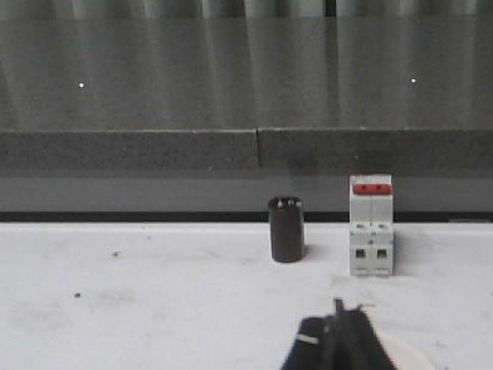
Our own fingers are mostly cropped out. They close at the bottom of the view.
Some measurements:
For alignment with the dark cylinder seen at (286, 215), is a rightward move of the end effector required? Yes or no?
no

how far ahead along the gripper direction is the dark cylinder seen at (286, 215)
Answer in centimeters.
37.8 centimeters

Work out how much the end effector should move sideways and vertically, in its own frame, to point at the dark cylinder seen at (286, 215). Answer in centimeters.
3.9 centimeters to the left; 12.9 centimeters down

